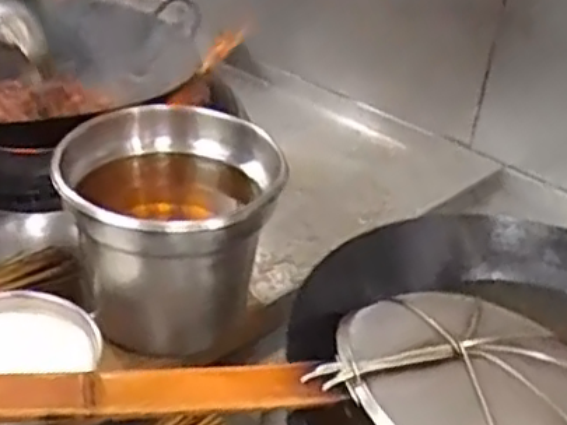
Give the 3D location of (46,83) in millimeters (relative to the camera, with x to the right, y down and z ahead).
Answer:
(-350, -192, 1167)

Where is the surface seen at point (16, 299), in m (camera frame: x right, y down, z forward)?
(-0.276, 0.091, 0.809)

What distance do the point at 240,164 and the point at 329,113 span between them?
0.574 meters

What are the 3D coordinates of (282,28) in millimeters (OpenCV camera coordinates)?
(-7, -377, 1683)

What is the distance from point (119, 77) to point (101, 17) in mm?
167

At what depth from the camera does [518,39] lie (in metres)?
1.204

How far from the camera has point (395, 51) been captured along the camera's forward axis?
158.4cm

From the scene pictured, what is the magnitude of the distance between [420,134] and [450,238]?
540 mm

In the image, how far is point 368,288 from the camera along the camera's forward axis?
78.2 cm

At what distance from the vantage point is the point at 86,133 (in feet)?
2.827

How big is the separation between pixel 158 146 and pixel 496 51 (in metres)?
0.552

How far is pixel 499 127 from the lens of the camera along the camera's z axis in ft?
4.228

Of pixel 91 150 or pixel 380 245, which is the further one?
pixel 91 150

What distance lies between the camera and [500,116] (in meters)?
1.280

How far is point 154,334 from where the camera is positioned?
0.881 meters

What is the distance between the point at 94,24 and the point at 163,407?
87.2 cm

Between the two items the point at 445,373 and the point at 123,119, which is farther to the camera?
the point at 123,119

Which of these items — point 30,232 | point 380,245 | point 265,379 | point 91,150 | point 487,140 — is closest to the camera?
point 265,379

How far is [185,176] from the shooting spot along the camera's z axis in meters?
0.940

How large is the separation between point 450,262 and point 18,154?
55.1cm

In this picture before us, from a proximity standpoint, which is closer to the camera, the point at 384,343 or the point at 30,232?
the point at 384,343

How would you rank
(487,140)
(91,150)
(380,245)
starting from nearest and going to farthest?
(380,245)
(91,150)
(487,140)

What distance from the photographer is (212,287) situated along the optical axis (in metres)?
0.821
